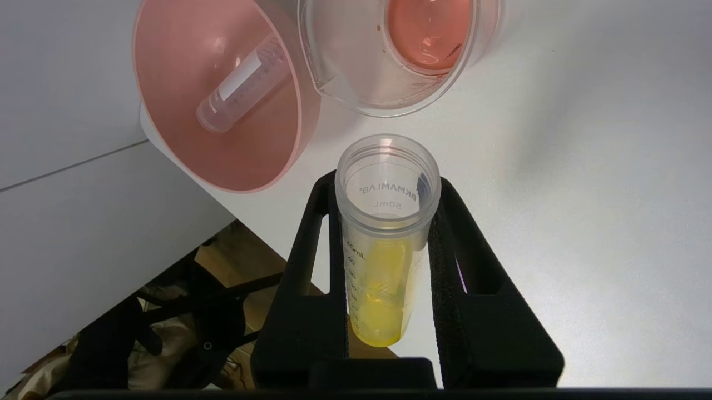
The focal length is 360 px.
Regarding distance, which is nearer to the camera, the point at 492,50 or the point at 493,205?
the point at 492,50

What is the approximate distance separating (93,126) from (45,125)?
0.04 metres

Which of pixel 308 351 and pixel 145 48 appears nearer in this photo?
pixel 308 351

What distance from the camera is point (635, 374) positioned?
11.20 inches

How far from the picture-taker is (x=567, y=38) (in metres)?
0.21

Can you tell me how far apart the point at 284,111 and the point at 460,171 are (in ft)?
0.51

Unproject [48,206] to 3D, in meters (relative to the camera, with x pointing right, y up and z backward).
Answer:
(-0.323, -0.010, -0.377)

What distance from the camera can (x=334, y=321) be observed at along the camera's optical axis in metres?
0.07

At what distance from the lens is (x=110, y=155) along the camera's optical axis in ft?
1.33

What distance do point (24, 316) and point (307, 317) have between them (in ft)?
1.95

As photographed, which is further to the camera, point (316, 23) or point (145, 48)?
point (145, 48)

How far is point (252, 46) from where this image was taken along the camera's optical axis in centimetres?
29.3

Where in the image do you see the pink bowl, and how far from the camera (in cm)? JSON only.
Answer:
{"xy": [184, 139], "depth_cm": 29.5}

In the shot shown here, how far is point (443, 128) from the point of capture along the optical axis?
274 millimetres

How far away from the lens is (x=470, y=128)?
26.4cm

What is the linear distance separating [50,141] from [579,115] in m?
0.44

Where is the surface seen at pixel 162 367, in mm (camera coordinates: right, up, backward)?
(-464, -417, -870)

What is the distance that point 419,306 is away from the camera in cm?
36.0

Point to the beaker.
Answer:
(356, 78)
